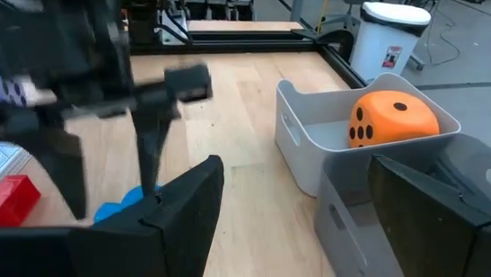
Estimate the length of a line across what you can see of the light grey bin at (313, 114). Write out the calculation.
True size ≈ 19.7 cm
Edges: (278, 147), (415, 88)
Apparent size = √((415 - 278)² + (147 - 88)²) = 149 px
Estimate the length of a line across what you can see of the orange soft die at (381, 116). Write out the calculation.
True size ≈ 9.4 cm
Edges: (350, 122), (429, 109)
Apparent size = √((429 - 350)² + (122 - 109)²) = 80 px
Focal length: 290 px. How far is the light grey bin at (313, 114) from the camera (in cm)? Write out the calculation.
Distance = focal length × true size / apparent size = 290 × 19.7 / 149 = 38.3 cm
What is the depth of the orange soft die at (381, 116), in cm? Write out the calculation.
Distance = focal length × true size / apparent size = 290 × 9.4 / 80 = 34.1 cm
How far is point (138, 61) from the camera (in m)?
0.529
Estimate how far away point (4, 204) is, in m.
0.250
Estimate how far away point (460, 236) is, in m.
0.061
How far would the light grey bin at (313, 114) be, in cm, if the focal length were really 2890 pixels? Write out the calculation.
Distance = focal length × true size / apparent size = 2890 × 19.7 / 149 = 382.1 cm
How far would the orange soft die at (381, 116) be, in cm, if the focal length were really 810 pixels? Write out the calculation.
Distance = focal length × true size / apparent size = 810 × 9.4 / 80 = 95.2 cm
